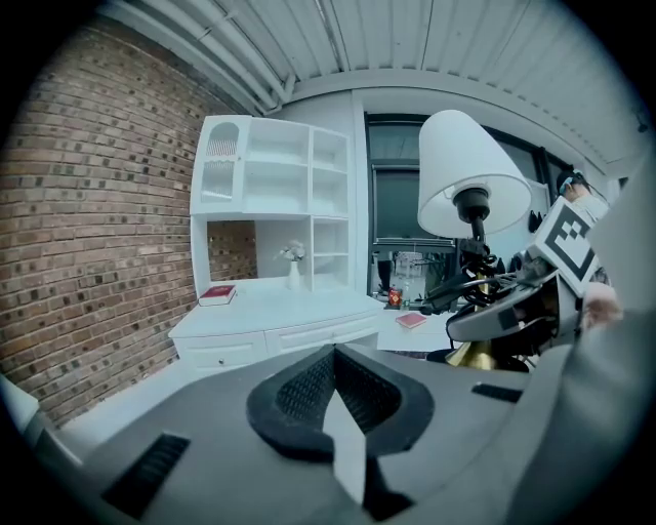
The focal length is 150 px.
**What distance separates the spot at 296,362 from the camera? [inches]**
3.1 inches

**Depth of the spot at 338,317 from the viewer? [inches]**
26.7 inches

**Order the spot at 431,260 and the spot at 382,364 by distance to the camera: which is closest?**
the spot at 382,364

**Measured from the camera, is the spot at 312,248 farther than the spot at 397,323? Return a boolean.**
false

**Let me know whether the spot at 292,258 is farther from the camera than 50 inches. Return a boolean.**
false

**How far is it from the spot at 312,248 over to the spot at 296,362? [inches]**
35.0 inches

